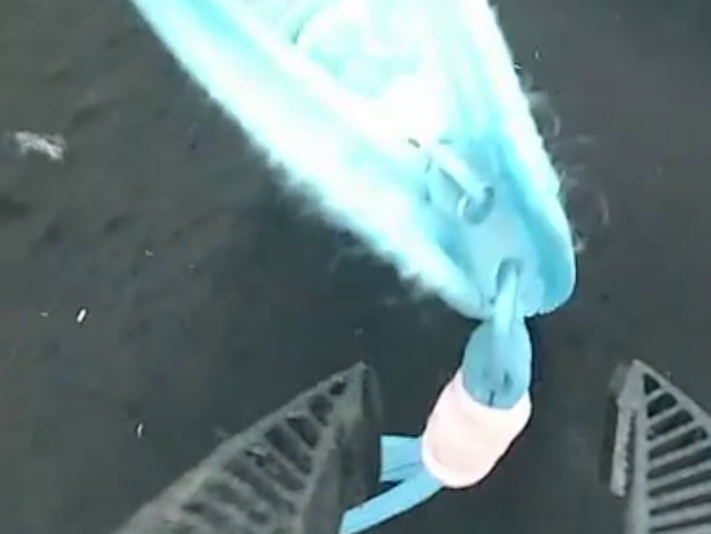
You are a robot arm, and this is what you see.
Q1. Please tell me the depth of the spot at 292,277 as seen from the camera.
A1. 276 mm

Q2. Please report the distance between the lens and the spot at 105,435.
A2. 251 mm

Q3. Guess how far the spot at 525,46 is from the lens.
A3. 325 mm

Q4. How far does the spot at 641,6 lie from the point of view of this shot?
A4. 340 mm

